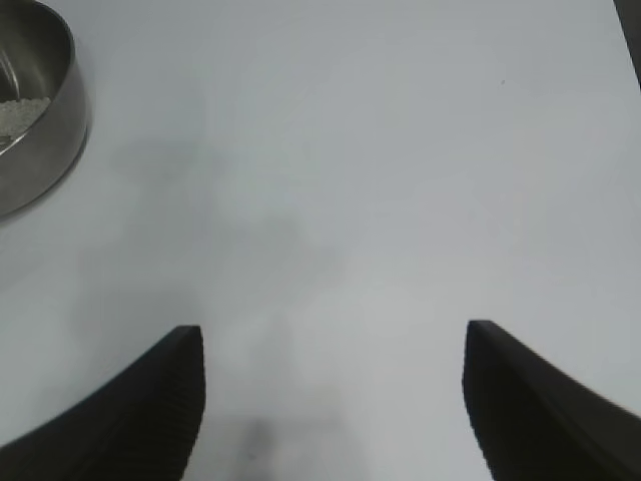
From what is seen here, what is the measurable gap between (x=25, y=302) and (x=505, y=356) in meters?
0.347

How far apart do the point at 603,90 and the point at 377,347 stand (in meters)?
0.321

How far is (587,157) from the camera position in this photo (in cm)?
42.4

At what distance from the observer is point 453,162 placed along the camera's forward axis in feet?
1.384

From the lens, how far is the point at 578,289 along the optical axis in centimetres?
36.2

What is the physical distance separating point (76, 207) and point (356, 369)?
0.244 metres

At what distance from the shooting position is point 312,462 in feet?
0.977

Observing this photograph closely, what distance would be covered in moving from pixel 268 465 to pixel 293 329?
84 mm

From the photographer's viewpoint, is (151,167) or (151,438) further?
(151,167)

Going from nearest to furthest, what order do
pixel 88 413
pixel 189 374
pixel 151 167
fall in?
pixel 88 413 < pixel 189 374 < pixel 151 167

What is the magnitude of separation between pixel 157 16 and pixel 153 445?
0.514 metres

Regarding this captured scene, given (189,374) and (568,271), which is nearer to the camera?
(189,374)

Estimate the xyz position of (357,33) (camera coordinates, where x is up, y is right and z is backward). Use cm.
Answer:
(19.2, 3.3, -50.7)

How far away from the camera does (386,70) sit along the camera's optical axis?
47.7 centimetres

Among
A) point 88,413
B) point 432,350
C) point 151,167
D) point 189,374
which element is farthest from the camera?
point 151,167

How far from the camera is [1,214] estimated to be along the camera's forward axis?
1.212 feet

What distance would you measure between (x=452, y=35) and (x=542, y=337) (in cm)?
30.8

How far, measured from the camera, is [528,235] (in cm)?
38.5

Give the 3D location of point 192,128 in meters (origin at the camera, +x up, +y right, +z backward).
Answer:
(0.086, -0.112, -0.440)

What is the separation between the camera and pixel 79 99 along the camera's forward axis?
0.388m

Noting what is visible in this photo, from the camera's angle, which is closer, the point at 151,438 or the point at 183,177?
the point at 151,438

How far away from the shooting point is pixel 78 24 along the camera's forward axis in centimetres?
51.2

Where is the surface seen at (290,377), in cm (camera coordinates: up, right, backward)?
(-9.3, -2.1, -32.5)
